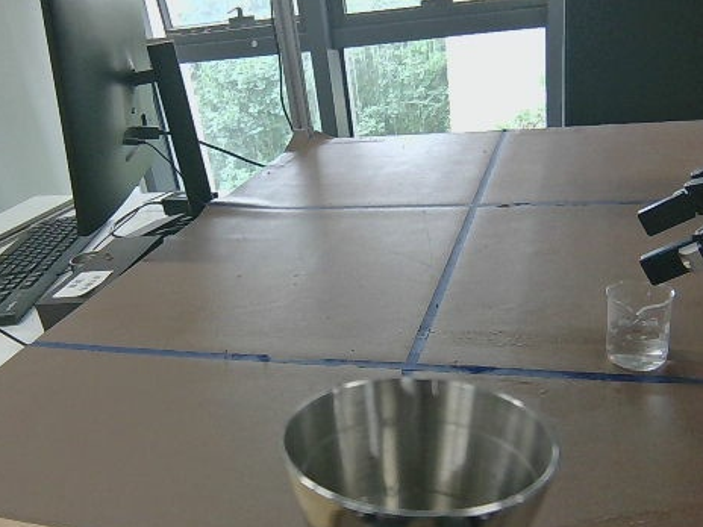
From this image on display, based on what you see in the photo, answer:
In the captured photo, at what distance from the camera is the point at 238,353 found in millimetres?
652

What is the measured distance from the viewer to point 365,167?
118.1 centimetres

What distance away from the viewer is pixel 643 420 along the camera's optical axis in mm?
490

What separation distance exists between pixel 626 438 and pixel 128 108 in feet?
2.828

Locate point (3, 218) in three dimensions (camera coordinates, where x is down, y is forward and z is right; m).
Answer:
(-0.093, 1.494, -0.731)

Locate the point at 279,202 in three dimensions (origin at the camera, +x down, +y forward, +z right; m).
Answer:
(-0.091, 1.062, -0.107)

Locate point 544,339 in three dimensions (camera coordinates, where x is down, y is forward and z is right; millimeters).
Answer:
(66, 606, 167)

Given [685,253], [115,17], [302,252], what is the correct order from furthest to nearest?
[115,17], [302,252], [685,253]

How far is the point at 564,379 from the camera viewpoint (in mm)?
550

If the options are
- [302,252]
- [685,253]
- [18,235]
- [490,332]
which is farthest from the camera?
[18,235]

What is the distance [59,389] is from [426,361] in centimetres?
32.9

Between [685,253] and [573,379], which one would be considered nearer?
[685,253]

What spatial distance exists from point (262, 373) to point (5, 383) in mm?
247

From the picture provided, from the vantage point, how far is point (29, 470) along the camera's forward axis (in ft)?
1.718

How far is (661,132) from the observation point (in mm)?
1151

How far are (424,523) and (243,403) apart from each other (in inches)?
16.26

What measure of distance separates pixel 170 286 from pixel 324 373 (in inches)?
11.45

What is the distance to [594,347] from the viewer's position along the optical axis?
1.924 feet

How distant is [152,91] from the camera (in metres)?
1.171

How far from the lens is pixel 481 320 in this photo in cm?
65.3

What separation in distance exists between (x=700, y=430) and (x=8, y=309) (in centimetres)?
91.3

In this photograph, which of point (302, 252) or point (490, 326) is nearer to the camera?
point (490, 326)
